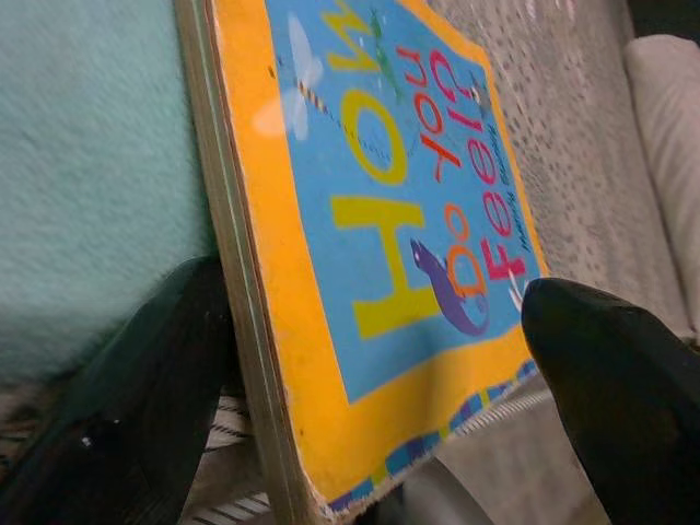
How far is the spot at x=191, y=496 from me, looking through this camera?
0.086 m

Can you tell how far the spot at x=212, y=247 is from the camera?
0.097 m

Which is farther out, the spot at x=198, y=228 or the spot at x=358, y=72?
the spot at x=358, y=72

Looking at this photo, what's the depth of the spot at x=535, y=174?
0.283 m

Is the spot at x=13, y=389 at less than 0.031 m from the camera?
no

Please tell me the depth of the spot at x=147, y=487 as seen from the camera.
0.064 m

